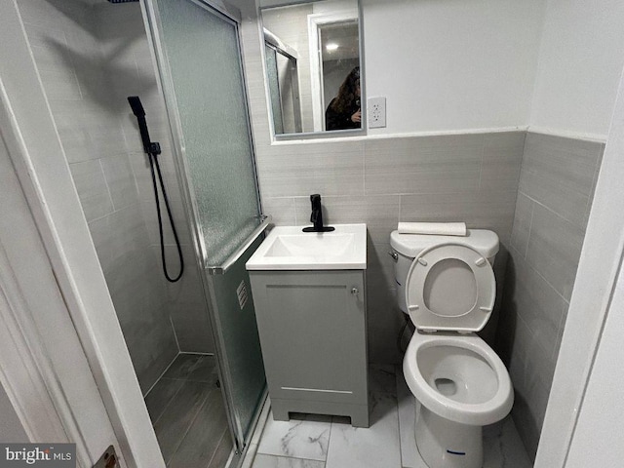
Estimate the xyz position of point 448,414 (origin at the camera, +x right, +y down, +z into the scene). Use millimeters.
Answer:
(485, 640, 1150)

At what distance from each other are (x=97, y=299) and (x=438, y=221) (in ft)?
5.00

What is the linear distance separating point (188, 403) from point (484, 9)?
2359 millimetres

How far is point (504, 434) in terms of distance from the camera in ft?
4.98

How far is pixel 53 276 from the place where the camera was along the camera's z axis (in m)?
0.38

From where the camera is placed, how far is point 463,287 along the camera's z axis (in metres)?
1.45

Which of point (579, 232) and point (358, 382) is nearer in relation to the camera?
point (579, 232)

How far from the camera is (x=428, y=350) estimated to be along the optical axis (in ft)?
4.91

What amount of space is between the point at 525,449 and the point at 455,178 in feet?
4.10

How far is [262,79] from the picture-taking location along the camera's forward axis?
1.55m

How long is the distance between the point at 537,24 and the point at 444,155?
1.95 ft

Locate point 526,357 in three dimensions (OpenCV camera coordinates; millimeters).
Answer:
(936, 539, 1421)

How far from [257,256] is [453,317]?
36.6 inches

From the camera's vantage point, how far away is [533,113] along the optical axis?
1.39m

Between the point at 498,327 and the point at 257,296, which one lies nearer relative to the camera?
the point at 257,296

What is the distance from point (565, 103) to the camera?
3.77 ft

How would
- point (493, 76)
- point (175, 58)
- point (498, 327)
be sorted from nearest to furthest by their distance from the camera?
1. point (175, 58)
2. point (493, 76)
3. point (498, 327)

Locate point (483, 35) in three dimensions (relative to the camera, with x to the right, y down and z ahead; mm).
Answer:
(714, -828, 1356)

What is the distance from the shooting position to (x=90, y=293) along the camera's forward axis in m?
0.42

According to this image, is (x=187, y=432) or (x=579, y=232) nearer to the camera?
(x=579, y=232)

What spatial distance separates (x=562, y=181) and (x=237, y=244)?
4.23 feet

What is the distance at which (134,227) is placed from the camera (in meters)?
1.75

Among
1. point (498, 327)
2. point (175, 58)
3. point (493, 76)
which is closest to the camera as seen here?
point (175, 58)
